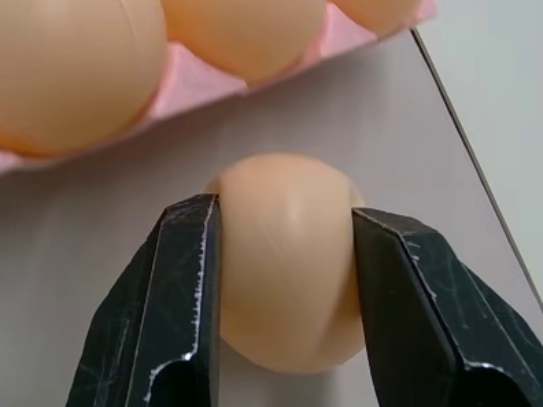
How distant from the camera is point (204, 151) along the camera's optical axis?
0.13 metres

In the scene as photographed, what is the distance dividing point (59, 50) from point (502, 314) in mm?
71

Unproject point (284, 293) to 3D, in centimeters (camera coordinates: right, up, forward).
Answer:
(0.2, -1.5, 8.8)

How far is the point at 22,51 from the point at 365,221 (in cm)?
6.0

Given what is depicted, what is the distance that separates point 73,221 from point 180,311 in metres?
0.05

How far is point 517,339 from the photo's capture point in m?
0.07

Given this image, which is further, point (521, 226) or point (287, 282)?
point (521, 226)

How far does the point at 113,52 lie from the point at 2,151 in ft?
0.07

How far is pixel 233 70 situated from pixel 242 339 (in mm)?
51

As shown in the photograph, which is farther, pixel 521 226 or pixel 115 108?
pixel 521 226

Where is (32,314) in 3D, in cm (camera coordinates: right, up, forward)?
(-4.4, -2.1, 9.9)

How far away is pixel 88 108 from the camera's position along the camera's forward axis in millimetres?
82

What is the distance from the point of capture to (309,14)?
10.7 centimetres

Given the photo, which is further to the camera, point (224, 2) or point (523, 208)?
point (523, 208)

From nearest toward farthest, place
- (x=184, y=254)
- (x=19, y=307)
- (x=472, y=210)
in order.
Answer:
(x=184, y=254) < (x=19, y=307) < (x=472, y=210)

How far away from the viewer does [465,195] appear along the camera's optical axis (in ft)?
0.58

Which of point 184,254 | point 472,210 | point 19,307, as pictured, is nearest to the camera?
point 184,254

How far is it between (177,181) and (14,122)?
1.86 inches

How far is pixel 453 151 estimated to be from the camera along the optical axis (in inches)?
7.18

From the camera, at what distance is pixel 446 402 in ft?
0.21

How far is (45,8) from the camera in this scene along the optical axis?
0.08 meters

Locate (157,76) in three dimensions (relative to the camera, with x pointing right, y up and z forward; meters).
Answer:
(-0.019, 0.021, 0.087)

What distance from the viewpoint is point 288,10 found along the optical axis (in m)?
0.10
